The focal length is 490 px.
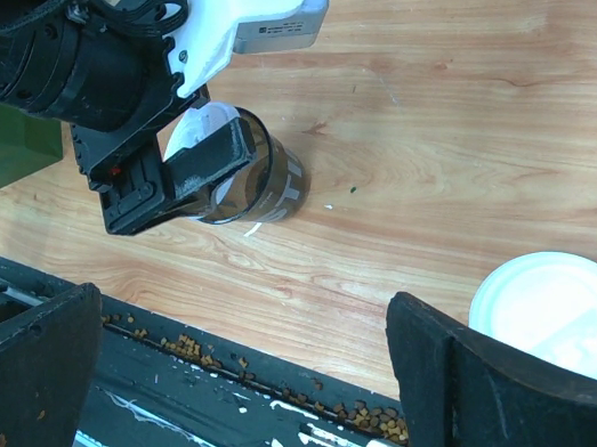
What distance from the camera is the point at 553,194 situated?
0.35 metres

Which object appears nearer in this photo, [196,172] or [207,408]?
[196,172]

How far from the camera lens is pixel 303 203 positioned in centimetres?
43.3

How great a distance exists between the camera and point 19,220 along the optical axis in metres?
0.61

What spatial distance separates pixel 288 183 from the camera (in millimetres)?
379

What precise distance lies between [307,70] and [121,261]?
28.0 cm

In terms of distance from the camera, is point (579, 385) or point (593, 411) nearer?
point (593, 411)

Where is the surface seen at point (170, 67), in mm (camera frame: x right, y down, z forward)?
(-60, -72, 226)

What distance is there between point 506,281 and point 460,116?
0.14m

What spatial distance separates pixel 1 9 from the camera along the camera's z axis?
170mm

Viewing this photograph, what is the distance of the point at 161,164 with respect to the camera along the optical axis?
0.25 metres

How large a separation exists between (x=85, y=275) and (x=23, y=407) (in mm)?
489

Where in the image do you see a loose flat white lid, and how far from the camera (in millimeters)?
(559,319), 300 millimeters

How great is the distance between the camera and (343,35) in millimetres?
438

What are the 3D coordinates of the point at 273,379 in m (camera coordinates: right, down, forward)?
(-0.024, 0.143, 0.446)

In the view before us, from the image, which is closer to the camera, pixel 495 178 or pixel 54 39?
pixel 54 39

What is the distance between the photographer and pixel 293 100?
45.2cm
